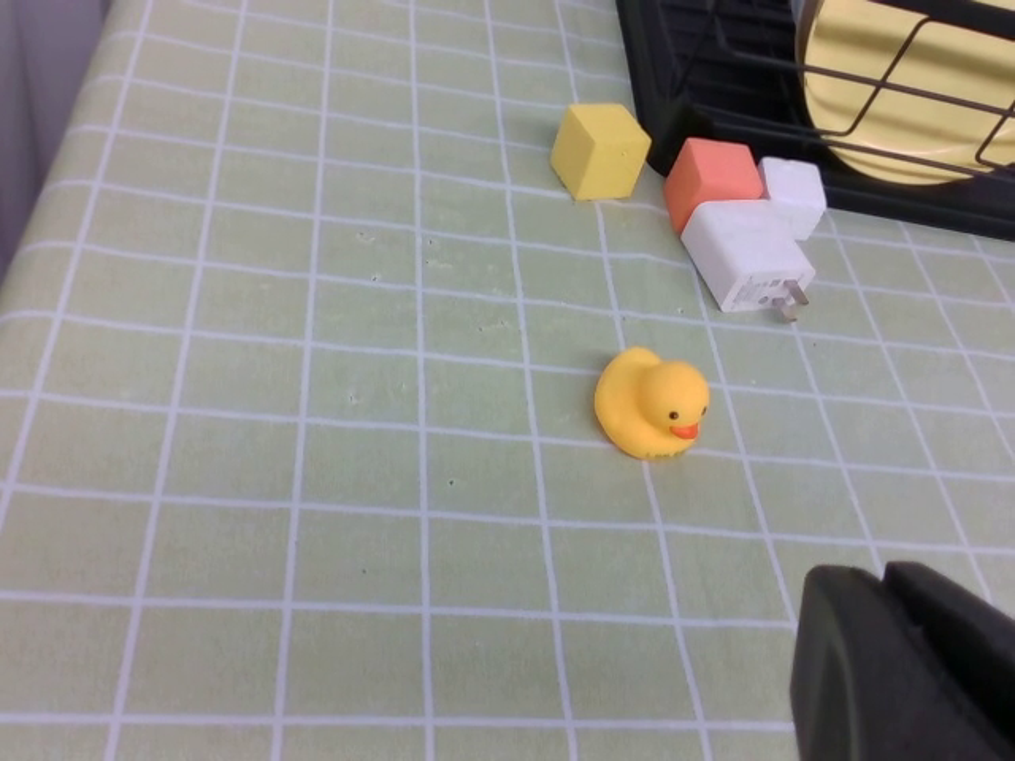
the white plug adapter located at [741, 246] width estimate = 0.049 meters
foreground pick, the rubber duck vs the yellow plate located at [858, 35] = The rubber duck
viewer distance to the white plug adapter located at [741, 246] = 0.467 meters
